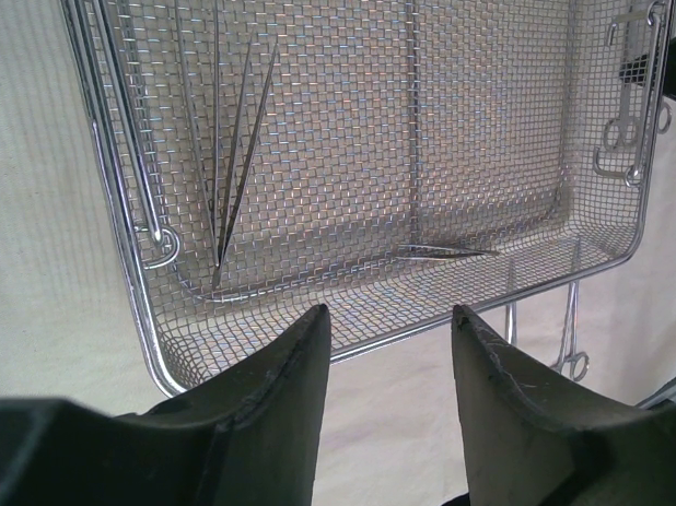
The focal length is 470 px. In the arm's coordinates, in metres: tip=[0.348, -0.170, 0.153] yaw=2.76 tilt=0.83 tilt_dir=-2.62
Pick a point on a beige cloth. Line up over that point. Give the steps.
Beige cloth: at (33, 337)
Where the gripper would land: (253, 236)
Offset right in the picture ≈ -0.105 m
Offset up in the picture ≈ -0.034 m
Picture right, in the arm's axes = (cos(yaw), sin(yaw)) = (cos(2.76), sin(2.76)) = (-0.928, 0.372)
Picture up, in the arm's axes = (-sin(yaw), cos(yaw)) = (-0.372, -0.928)
Move = offset right · picture right + offset up · picture up = -0.105 · (-0.928, 0.372) + (-0.034) · (-0.372, -0.928) = (0.110, -0.008) m
Goal = tip + move = (0.348, -0.170) + (0.110, -0.008) = (0.458, -0.178) m
Distance to move = √(0.110² + (-0.008)²) = 0.110 m
Lined up already (within 0.02 m)? 0.110 ≥ 0.02, so no
